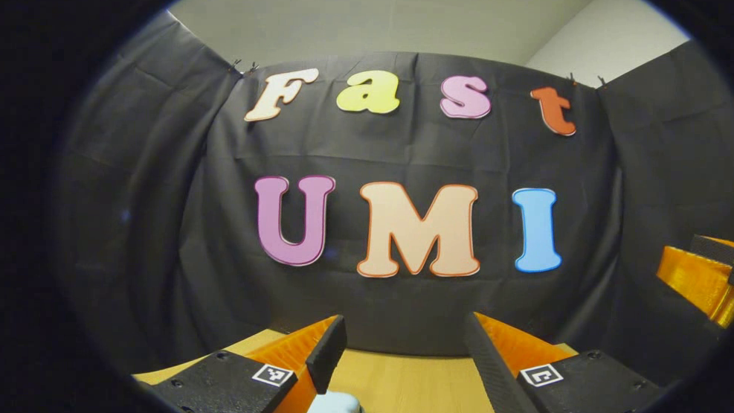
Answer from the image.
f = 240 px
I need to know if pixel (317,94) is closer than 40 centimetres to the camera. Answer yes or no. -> No
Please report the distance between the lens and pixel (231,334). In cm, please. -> 72.1 centimetres
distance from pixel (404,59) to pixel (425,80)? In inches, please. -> 6.7 inches
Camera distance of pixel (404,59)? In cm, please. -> 76.3 centimetres
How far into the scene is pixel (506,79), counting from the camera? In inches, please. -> 26.4 inches
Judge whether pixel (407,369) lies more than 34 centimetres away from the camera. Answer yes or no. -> Yes
